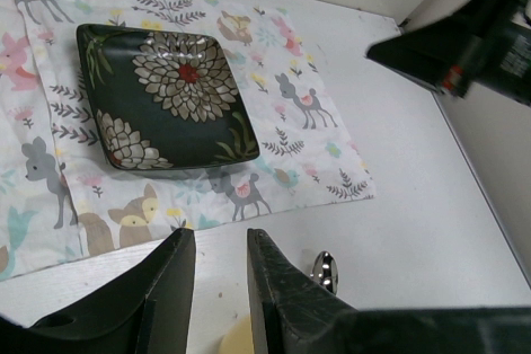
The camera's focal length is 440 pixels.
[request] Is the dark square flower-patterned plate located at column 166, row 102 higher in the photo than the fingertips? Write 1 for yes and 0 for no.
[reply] 1
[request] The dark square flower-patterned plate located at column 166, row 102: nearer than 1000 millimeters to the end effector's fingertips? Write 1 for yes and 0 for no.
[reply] 1
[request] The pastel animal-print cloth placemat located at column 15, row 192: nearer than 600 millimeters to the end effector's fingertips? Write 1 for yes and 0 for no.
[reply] 1
